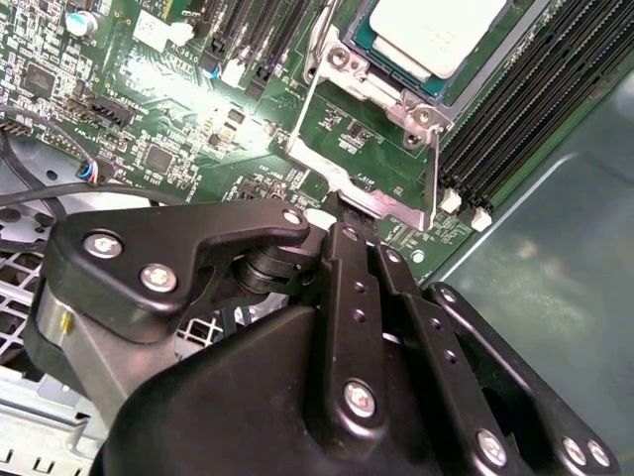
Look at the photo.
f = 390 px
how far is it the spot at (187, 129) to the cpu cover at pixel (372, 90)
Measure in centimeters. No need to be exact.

9 centimeters.

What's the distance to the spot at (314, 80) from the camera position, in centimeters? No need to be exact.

17 centimeters.

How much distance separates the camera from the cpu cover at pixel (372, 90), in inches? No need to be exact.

7 inches.

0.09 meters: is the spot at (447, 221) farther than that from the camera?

Yes.

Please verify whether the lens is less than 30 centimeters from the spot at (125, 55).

Yes.

